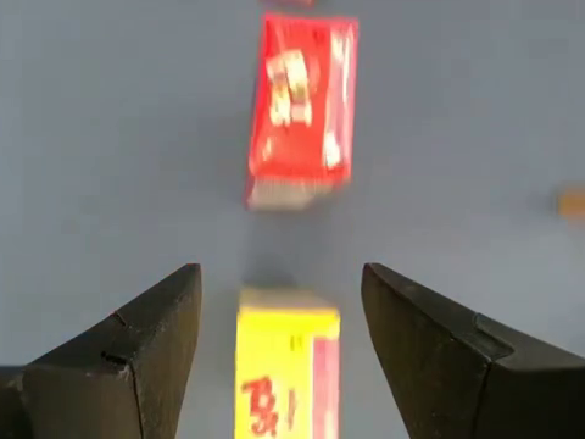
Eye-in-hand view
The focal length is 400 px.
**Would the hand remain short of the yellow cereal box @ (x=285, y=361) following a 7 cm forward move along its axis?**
nope

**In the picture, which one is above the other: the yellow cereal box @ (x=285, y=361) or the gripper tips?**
the gripper tips

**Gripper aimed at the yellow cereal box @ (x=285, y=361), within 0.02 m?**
nope

